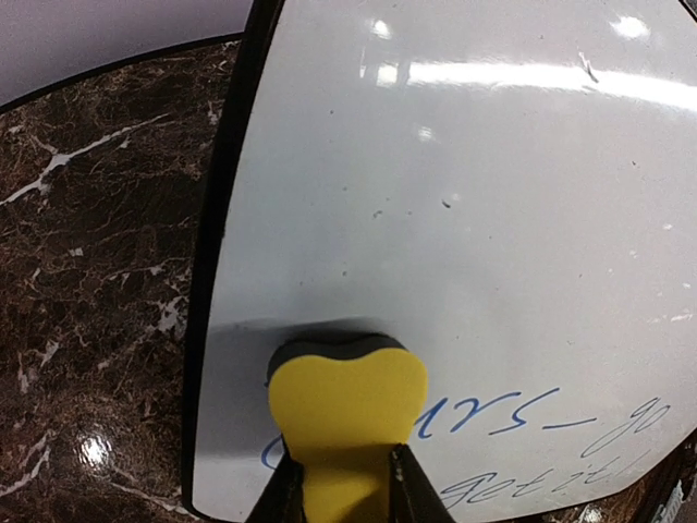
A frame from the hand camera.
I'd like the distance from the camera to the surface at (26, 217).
20.9 centimetres
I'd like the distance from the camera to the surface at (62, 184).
22.7 centimetres
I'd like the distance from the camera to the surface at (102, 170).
24.1 centimetres
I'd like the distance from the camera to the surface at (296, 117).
7.4 centimetres
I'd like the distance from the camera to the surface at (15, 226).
20.4 centimetres
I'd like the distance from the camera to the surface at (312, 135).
7.6 centimetres
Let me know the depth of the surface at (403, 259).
9.2 centimetres
